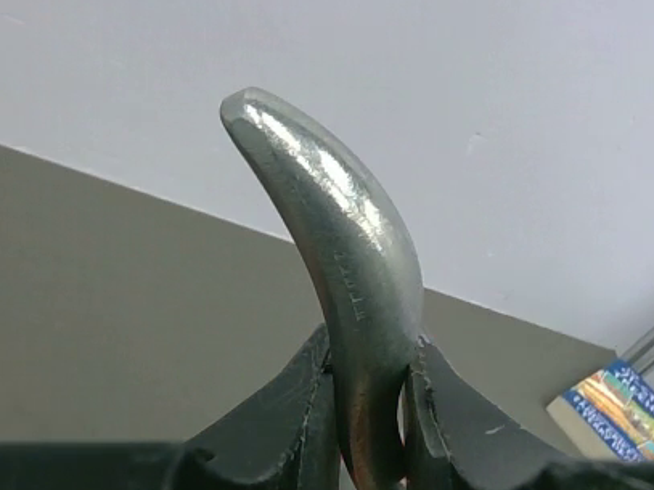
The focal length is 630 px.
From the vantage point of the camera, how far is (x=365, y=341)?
102 millimetres

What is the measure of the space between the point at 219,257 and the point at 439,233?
231mm

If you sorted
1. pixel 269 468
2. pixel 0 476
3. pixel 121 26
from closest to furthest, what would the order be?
pixel 0 476
pixel 269 468
pixel 121 26

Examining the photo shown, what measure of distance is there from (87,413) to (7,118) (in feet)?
0.828

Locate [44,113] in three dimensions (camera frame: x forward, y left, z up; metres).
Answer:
(0.491, 0.214, 0.100)

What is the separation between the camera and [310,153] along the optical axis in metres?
0.091

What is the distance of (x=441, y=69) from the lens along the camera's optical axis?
521 millimetres

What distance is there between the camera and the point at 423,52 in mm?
508

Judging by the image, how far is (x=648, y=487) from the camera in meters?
0.031

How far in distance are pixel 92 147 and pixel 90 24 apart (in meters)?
0.100

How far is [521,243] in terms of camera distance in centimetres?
66.8

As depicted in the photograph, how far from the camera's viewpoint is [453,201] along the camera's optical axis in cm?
61.5

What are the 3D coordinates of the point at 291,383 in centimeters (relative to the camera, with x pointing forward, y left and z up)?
(10.6, 0.6, -2.3)

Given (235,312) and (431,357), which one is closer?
(431,357)

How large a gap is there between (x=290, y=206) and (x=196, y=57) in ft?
1.383

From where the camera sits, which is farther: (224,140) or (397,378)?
(224,140)

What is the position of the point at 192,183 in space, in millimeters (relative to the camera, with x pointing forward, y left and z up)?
(552, 116, 52)

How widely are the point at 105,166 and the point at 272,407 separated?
1.559 ft

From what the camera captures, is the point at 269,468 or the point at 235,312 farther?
the point at 235,312

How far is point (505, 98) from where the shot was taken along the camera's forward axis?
548 mm

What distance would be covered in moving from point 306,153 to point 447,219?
551 millimetres

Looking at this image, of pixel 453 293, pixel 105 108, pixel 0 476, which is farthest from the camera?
pixel 453 293

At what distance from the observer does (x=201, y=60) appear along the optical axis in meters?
0.484
